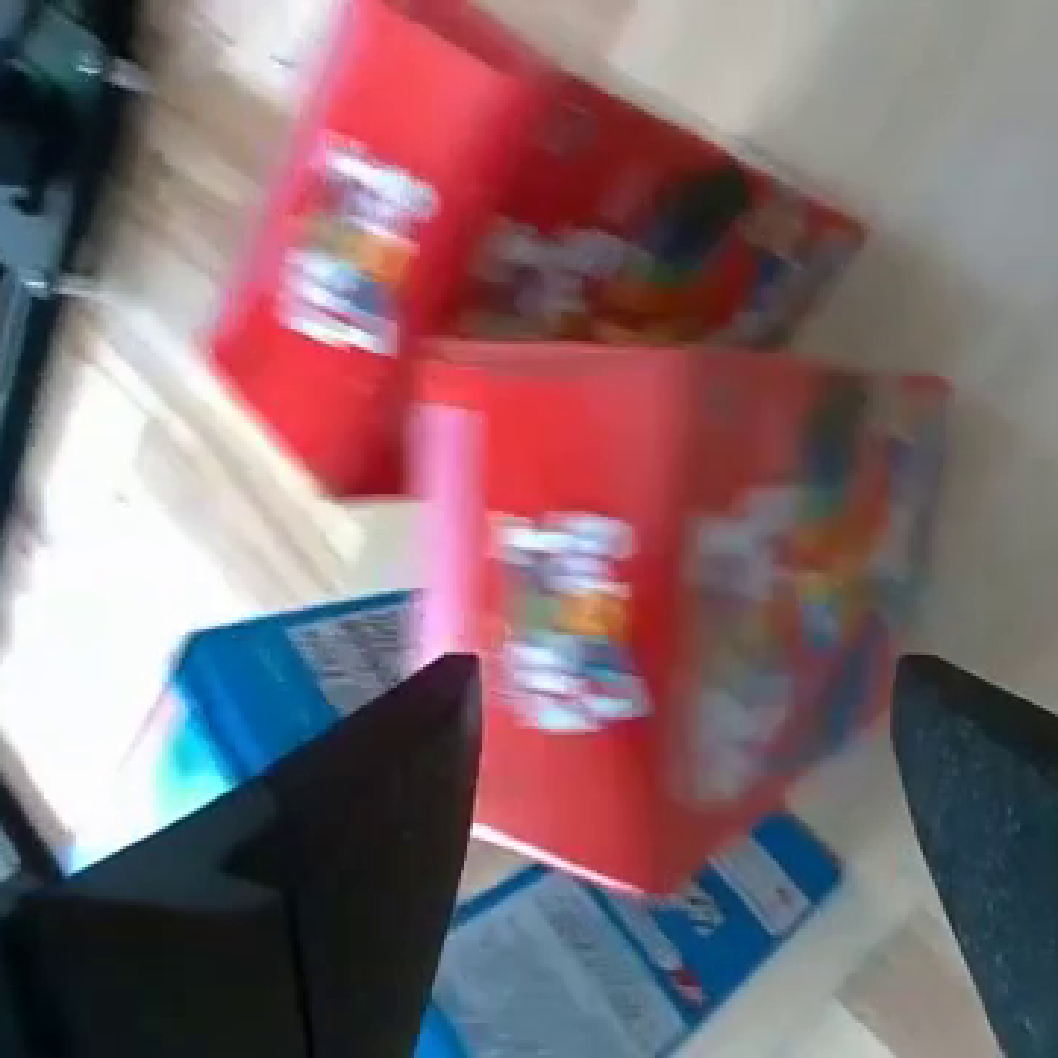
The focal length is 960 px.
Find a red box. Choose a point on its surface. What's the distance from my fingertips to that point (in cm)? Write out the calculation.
Where the fingertips would meet: at (703, 704), depth ≈ 11.0 cm
Red box: at (677, 495), depth ≈ 11.5 cm
Ahead = object depth - fingertip depth = 11.5 - 11.0 = 0.5 cm
Right of the fingertips ≈ -0.3 cm
Down from the fingertips ≈ -2.4 cm
Total distance = √(ahead² + right² + down²) = √(0.5² + (-0.3)² + (-2.4)²) = 2.5 cm
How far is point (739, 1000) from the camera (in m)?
0.254
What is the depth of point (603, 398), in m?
0.116
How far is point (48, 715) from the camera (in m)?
0.550
